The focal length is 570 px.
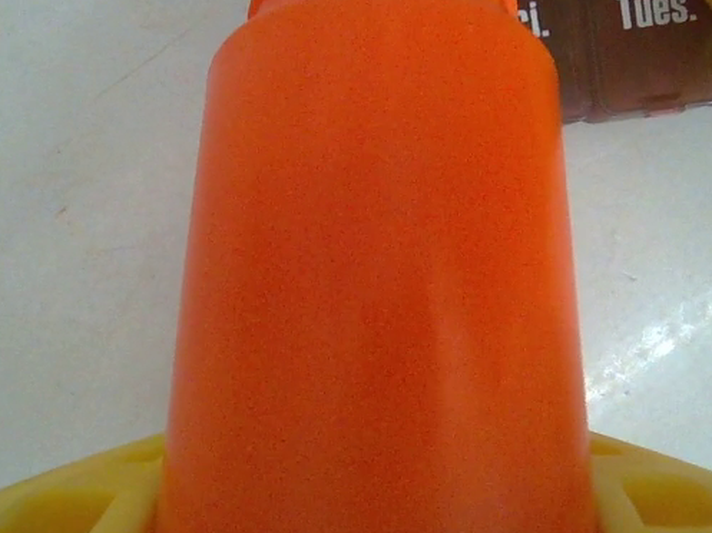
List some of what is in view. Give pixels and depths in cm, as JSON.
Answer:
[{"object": "bottle", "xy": [376, 260], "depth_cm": 5.9}]

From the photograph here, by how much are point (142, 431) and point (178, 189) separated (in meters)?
0.056

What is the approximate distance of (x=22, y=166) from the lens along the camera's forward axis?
0.404 ft

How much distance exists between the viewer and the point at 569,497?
2.41 inches

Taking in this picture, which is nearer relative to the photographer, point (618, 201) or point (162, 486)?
point (162, 486)

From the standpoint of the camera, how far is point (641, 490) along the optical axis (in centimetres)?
7.0

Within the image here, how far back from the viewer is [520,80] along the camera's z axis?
69 mm

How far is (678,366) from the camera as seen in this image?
0.137m

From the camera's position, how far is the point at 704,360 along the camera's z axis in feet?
0.451

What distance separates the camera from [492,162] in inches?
2.51

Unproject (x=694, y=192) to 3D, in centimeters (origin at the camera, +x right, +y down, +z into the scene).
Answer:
(8.1, -1.8, 13.3)

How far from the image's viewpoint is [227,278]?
0.065 m

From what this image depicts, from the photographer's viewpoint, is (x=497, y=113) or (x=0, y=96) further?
(x=0, y=96)

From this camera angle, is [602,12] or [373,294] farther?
[602,12]

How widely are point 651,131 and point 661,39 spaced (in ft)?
0.105

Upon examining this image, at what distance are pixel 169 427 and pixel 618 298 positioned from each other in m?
0.109

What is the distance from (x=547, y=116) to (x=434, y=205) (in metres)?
0.024

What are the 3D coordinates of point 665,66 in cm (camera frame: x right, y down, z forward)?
(5.9, -3.8, 10.4)
